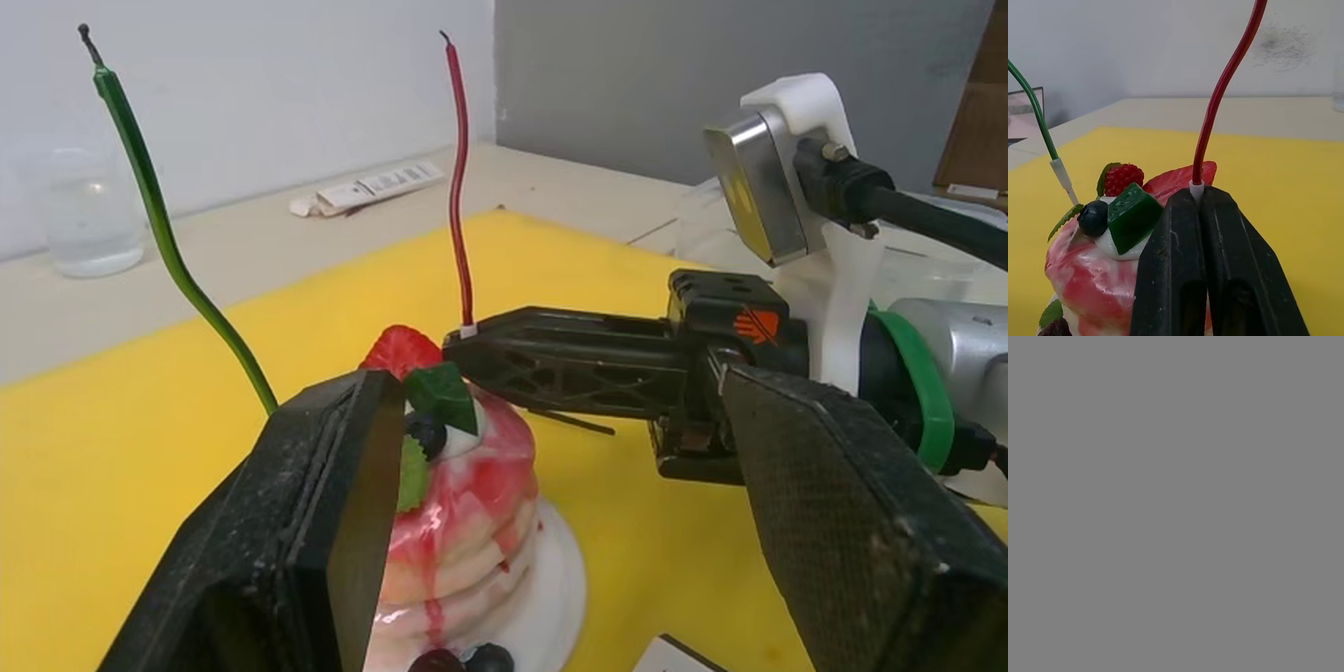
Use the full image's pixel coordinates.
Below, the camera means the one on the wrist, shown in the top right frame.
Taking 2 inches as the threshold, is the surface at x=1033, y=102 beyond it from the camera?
yes

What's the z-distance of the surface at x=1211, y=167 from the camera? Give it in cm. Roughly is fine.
about 12 centimeters

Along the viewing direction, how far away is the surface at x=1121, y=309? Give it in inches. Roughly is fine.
about 4 inches

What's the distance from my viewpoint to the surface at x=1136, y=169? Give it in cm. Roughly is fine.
about 13 centimeters

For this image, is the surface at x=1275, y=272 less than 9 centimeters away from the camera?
yes

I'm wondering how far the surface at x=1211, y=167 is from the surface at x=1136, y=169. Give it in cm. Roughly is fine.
about 4 centimeters

